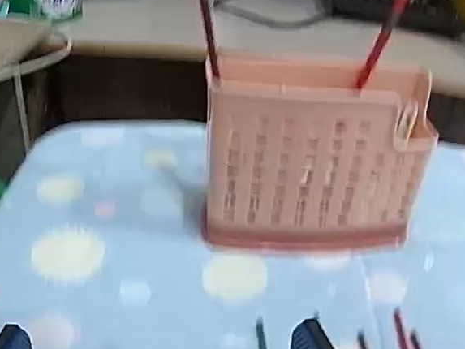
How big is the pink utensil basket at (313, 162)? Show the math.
True span: about 15.5 cm
Edges: (317, 248), (324, 59)
Span in pixels = sqrt((324 - 317)^2 + (248 - 59)^2) = 189 px
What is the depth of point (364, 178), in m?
0.362
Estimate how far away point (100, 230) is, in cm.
43.2
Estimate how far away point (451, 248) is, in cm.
39.9
